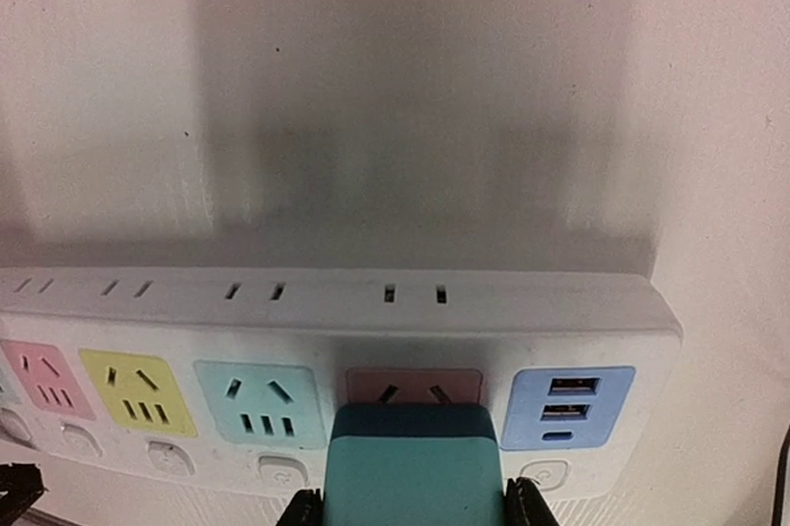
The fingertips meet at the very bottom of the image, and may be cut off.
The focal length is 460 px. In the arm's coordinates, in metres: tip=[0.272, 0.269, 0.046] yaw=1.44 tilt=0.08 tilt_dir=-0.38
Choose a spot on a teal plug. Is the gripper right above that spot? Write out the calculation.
Teal plug: pixel (415, 500)
Where the gripper would land: (410, 511)
Offset right in the image ≈ 0.001 m
Offset up in the image ≈ 0.008 m
Image right, in the arm's axes = (cos(yaw), sin(yaw)) = (cos(1.44), sin(1.44)) = (0.130, 0.991)
Image up, in the arm's axes = (-sin(yaw), cos(yaw)) = (-0.991, 0.130)
Move = offset right × image right + offset up × image up = 0.001 × (0.130, 0.991) + 0.008 × (-0.991, 0.130) = (-0.008, 0.002) m
Target = tip + move = (0.272, 0.269) + (-0.008, 0.002) = (0.264, 0.271) m
Length of the move = √((-0.008)² + 0.002²) = 0.008 m
Lined up (within 0.02 m)? 0.008 < 0.02, so yes
